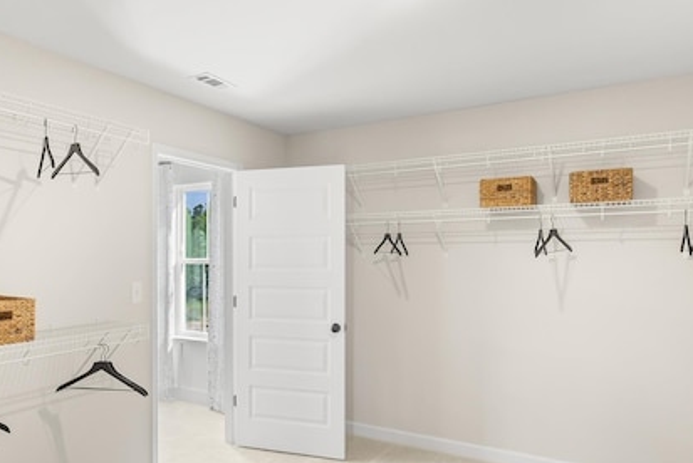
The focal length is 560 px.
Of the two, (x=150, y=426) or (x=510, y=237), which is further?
(x=510, y=237)

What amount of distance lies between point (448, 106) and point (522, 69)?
2.59ft

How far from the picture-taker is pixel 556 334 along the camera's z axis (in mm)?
3871

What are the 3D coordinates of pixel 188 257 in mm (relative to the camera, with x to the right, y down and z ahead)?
(-1587, 261, 5493)

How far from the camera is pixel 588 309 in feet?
12.4

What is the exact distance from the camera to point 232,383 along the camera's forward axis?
4.15 m

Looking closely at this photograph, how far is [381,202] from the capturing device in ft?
14.6

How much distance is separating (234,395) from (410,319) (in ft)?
4.74

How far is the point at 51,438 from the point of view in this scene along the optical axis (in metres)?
2.68

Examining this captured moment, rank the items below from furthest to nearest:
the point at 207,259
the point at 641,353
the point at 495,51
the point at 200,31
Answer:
1. the point at 207,259
2. the point at 641,353
3. the point at 495,51
4. the point at 200,31

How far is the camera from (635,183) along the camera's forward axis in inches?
146

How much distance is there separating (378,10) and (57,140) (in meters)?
1.72

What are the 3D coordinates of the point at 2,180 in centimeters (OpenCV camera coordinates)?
(-163, -25, 250)

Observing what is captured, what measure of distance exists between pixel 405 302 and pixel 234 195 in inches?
60.0

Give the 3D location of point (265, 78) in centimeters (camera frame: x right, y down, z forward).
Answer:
(-48, -89, 329)

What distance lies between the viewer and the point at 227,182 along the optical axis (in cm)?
432

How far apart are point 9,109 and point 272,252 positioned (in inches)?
79.4

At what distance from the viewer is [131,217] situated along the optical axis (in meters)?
3.21

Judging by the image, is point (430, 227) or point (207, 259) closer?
point (430, 227)

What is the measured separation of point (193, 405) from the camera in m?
5.23

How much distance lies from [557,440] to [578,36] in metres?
2.48

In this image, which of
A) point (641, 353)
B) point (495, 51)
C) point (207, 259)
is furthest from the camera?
point (207, 259)

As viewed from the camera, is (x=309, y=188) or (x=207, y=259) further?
(x=207, y=259)
